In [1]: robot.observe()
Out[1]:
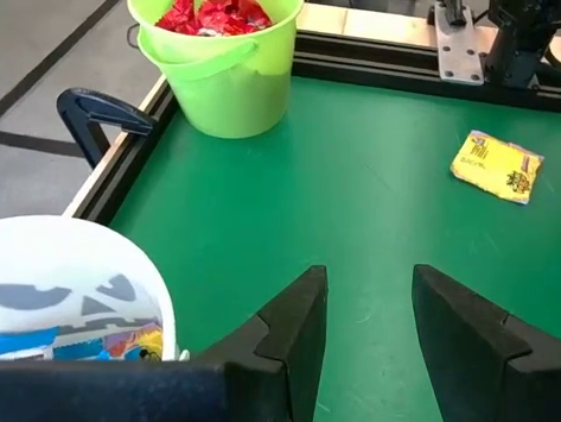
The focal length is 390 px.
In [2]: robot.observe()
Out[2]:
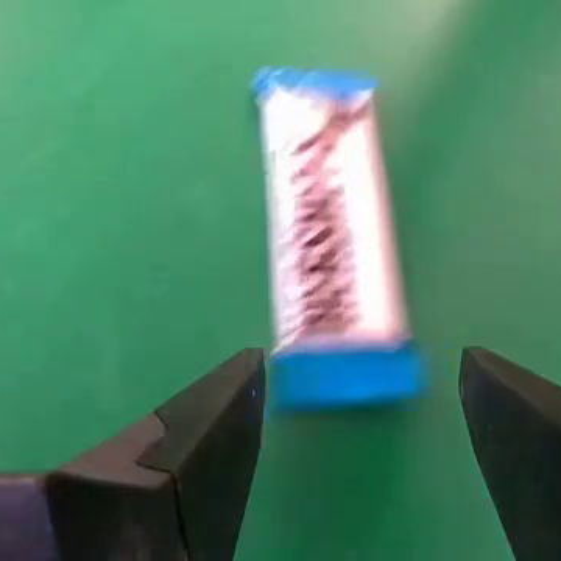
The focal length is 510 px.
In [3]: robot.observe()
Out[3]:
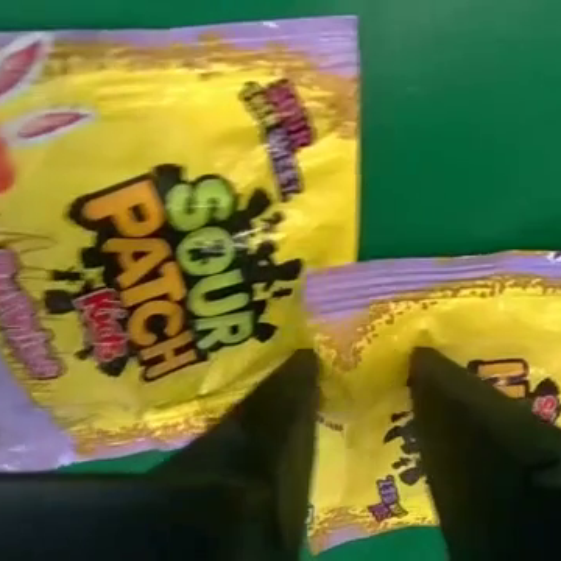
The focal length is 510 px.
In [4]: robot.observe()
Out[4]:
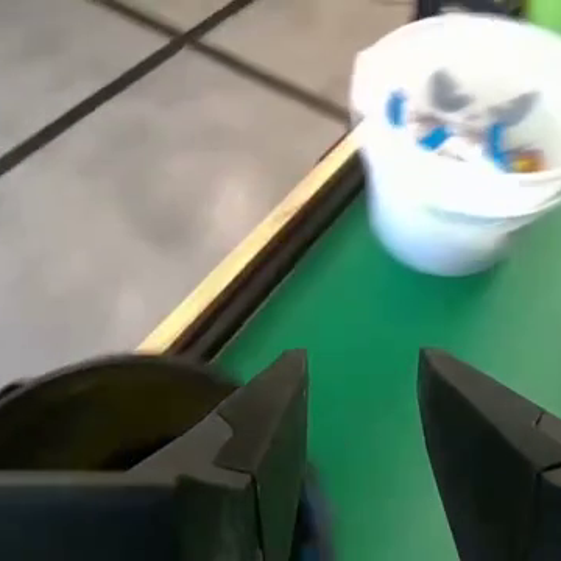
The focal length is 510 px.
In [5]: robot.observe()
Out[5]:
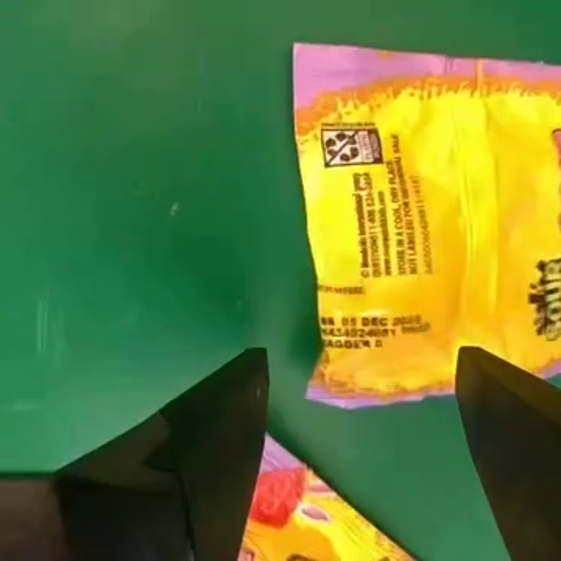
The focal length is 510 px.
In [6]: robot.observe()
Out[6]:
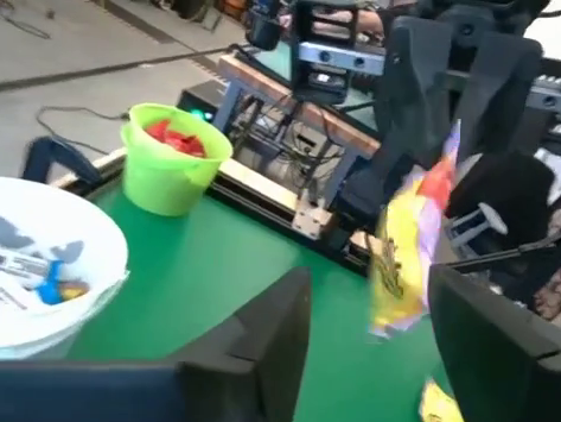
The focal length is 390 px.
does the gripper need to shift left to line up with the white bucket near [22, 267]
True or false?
true
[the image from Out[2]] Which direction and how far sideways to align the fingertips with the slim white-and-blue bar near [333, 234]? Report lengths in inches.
0.3 inches left.
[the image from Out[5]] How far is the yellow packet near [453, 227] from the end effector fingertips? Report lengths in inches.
I'd put it at 1.5 inches.
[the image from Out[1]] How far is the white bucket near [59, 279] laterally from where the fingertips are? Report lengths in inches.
Estimate: 6.6 inches left.
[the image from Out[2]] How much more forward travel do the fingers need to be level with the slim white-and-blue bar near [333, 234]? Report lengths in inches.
The slim white-and-blue bar near [333, 234]: 1.2 inches.
